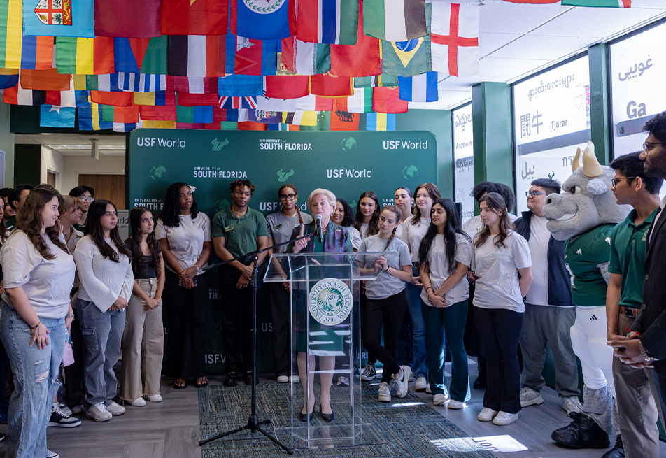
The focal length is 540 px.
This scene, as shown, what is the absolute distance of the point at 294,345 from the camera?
11.3 ft

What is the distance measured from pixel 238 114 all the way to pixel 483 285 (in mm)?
5409

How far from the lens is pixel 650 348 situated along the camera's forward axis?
1898 mm

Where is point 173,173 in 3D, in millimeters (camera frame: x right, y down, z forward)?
(-1595, -561, 5371)

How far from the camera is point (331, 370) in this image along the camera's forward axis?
342cm

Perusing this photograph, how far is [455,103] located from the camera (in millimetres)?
9537

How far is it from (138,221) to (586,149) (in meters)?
3.40

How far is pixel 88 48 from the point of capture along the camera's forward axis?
5.00m

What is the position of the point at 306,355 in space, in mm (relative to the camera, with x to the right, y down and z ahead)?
(-170, 796, 3382)

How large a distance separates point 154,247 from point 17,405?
5.91ft

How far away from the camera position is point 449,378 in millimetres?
5085

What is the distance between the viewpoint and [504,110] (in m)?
8.22

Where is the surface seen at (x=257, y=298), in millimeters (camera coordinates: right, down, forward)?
(-750, 690, 5351)

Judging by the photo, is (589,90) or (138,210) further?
(589,90)

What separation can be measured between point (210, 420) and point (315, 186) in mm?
2601

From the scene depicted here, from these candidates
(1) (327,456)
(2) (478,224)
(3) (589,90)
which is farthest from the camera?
(3) (589,90)

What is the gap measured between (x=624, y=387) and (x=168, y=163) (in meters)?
4.36

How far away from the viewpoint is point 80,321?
13.2 feet

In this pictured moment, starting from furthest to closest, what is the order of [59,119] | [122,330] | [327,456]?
[59,119]
[122,330]
[327,456]

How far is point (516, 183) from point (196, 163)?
5.04 meters

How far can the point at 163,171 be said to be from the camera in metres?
5.35

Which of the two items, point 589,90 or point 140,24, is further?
point 589,90

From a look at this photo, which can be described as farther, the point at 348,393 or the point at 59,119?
the point at 59,119
